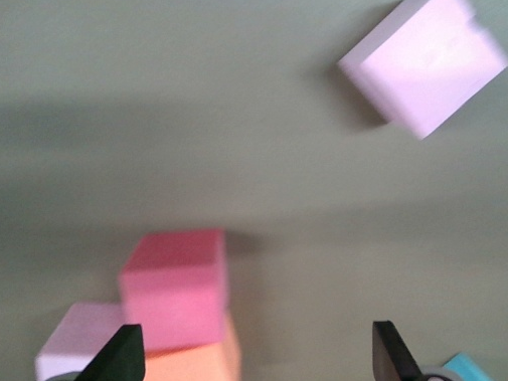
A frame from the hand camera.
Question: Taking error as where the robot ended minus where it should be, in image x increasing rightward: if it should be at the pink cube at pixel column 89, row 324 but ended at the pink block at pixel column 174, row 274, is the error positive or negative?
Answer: Positive

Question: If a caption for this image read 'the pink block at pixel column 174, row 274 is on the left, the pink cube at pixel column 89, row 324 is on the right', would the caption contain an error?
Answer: Yes

